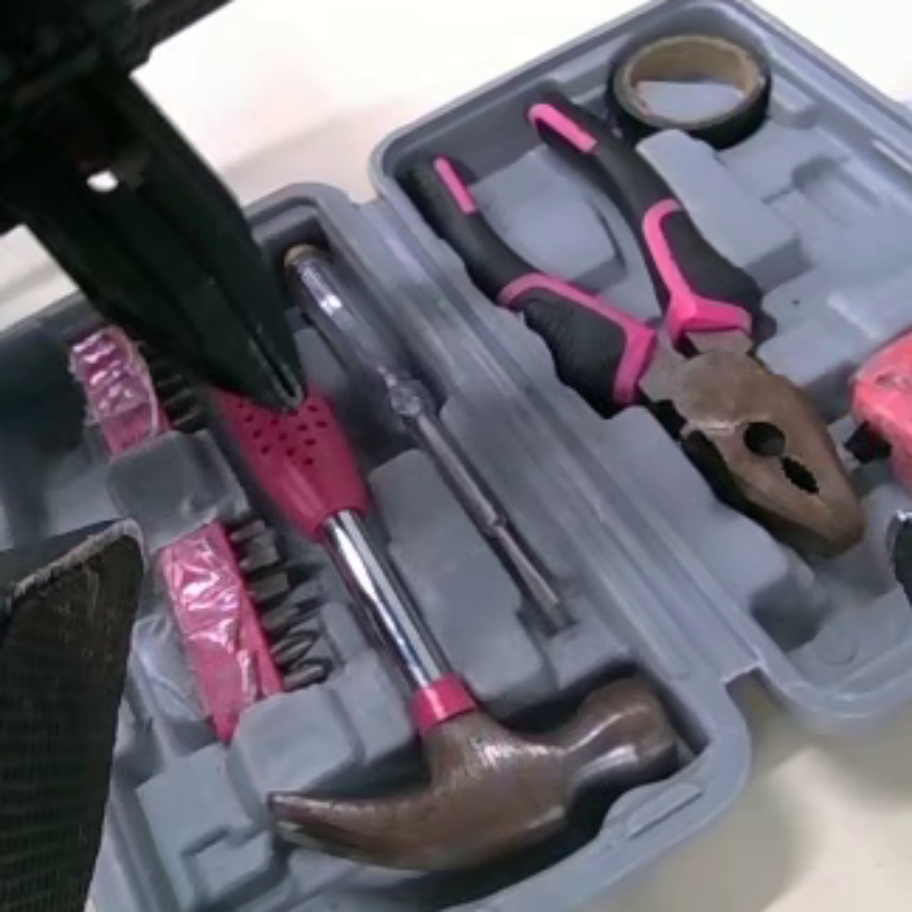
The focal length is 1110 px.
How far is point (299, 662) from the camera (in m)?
0.230
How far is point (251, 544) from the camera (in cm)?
24.9
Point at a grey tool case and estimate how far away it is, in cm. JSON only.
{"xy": [865, 209], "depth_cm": 27.1}
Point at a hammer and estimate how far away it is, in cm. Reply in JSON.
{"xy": [505, 789], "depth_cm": 19.9}
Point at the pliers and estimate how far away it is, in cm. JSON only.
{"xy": [752, 434], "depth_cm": 23.6}
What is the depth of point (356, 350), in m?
0.274
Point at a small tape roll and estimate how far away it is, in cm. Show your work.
Pixel: (696, 63)
Edges: (612, 77), (768, 99)
Size in pixels = sqrt((768 - 612)^2 + (99 - 77)^2) = 158 px
Real size: about 4.3 cm
Distance = focal length * real size / size in pixels = 1110 * 4.3 / 158 = 30.2 cm
